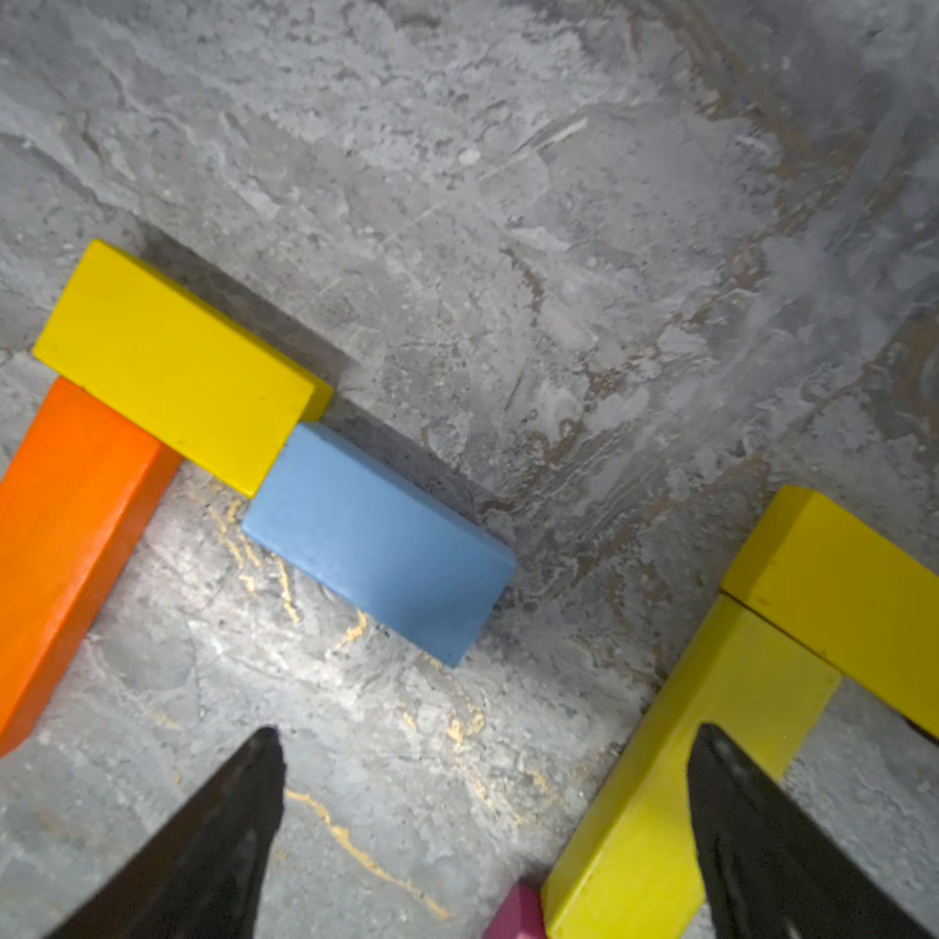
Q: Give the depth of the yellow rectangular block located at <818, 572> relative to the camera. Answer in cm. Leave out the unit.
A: 12.3
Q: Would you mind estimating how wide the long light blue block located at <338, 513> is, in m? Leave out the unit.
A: 0.029
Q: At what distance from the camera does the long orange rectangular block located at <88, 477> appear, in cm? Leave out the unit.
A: 12.5
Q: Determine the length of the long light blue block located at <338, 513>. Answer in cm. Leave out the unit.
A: 6.0
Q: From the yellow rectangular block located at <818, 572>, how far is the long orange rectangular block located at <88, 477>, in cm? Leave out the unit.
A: 17.3
